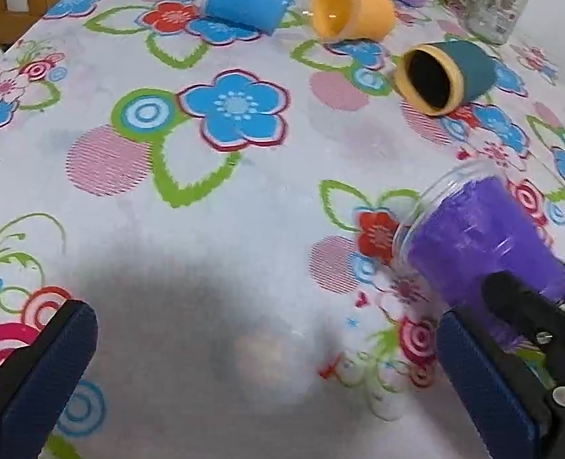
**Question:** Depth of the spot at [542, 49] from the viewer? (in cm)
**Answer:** 58.6

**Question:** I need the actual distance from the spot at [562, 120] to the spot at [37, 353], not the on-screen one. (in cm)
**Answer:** 57.6

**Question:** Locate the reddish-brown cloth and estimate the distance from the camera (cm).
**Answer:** Reddish-brown cloth not visible

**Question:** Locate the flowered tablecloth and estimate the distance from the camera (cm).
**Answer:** [194, 242], 22.5 cm

